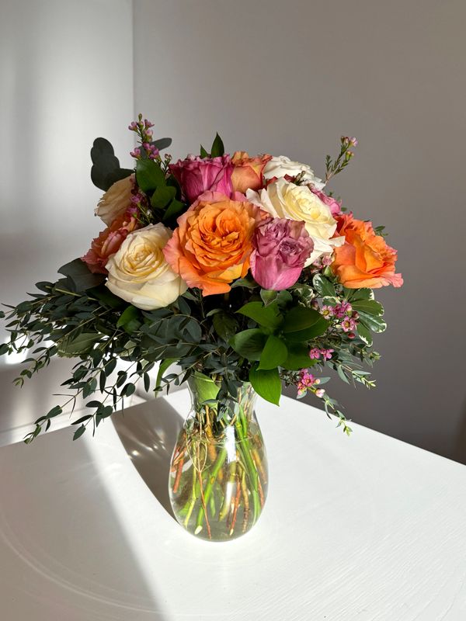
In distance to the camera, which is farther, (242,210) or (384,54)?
(384,54)

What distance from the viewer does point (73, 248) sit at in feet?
8.11

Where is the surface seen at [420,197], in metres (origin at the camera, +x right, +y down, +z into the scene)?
(0.54, -0.33, 1.66)

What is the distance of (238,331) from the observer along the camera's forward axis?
66cm

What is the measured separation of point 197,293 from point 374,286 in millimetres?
200

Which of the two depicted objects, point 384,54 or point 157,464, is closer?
point 157,464

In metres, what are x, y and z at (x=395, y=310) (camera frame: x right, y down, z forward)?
(0.50, 0.00, 1.78)

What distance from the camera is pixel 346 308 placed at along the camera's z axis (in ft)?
2.09

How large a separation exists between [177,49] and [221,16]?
11.3 inches

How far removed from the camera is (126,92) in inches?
102

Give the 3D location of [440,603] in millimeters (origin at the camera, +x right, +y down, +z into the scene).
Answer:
(253, 357, 698)

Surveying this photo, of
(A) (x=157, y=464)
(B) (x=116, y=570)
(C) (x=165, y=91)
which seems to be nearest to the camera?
(B) (x=116, y=570)

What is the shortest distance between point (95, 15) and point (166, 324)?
2201 mm

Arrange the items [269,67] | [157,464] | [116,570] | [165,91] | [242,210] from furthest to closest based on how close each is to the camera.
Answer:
1. [165,91]
2. [269,67]
3. [157,464]
4. [116,570]
5. [242,210]

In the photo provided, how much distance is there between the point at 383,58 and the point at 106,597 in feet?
5.20

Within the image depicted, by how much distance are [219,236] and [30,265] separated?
6.41 feet

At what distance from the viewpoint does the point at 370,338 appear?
2.29 ft

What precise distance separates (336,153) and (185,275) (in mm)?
1456

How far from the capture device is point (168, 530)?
2.67 ft

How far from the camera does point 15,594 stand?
69 cm

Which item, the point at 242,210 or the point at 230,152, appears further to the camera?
the point at 230,152

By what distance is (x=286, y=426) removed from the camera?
44.8 inches

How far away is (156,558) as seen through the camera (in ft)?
2.49
